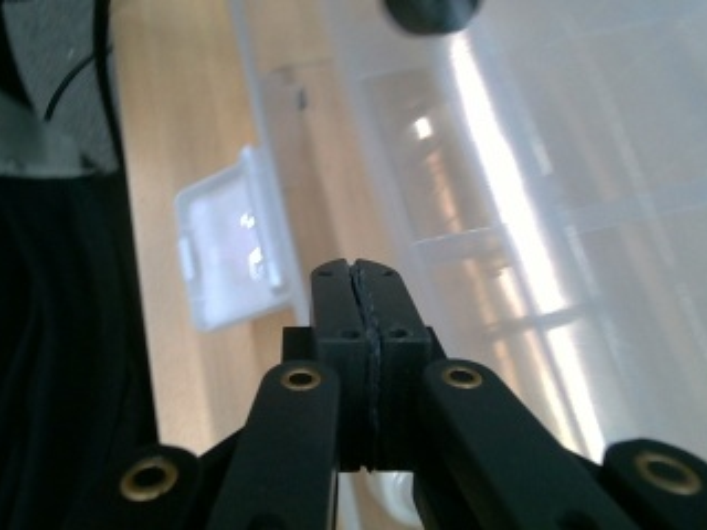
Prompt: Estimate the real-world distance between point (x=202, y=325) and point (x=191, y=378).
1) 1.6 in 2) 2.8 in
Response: 2)

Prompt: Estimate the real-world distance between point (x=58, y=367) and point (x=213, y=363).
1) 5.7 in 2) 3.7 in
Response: 2)

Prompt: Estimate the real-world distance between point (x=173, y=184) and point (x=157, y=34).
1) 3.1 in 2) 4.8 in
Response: 2)

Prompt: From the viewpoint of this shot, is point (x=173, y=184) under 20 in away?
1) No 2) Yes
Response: 2)

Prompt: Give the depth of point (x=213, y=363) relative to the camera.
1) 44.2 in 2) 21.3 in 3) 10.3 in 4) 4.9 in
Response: 3)

